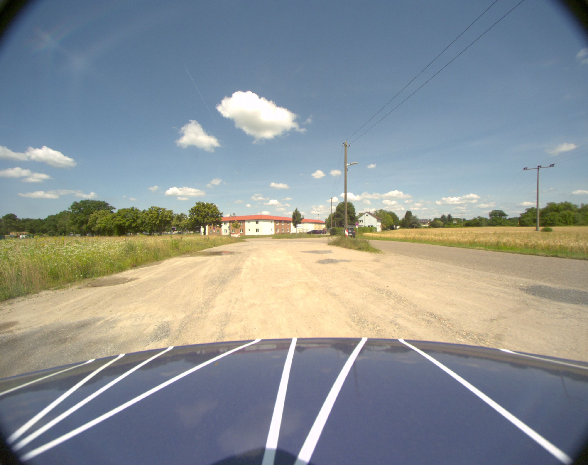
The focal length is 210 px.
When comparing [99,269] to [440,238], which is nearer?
[99,269]

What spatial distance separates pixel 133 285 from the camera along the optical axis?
6.77 m

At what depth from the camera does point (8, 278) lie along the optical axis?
18.8 ft

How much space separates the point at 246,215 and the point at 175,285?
240 ft

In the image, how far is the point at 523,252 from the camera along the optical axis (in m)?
9.72

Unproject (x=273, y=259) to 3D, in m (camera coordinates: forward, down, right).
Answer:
(11.33, 1.37, -1.17)

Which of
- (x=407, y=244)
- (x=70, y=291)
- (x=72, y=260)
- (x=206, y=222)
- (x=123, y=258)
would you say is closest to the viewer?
(x=70, y=291)

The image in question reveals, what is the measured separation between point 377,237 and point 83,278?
25.5m

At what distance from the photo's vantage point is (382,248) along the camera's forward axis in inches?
565

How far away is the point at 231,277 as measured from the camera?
7376 millimetres

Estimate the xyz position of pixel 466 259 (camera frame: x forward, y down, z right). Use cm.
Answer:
(897, 106, 745)

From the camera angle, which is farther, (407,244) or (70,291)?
(407,244)

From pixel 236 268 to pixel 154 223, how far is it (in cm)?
8005

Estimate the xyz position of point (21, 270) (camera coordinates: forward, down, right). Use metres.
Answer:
(6.09, 1.05, -8.08)

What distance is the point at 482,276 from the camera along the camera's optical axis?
635 centimetres

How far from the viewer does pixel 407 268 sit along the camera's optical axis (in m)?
8.05

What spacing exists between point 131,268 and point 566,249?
64.1ft

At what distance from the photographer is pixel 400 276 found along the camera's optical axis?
6786mm

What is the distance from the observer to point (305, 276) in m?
7.16

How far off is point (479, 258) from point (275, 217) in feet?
237

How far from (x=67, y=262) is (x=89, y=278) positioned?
1.18 meters

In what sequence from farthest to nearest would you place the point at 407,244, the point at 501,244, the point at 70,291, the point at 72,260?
the point at 407,244, the point at 501,244, the point at 72,260, the point at 70,291

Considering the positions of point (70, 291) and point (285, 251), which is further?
point (285, 251)
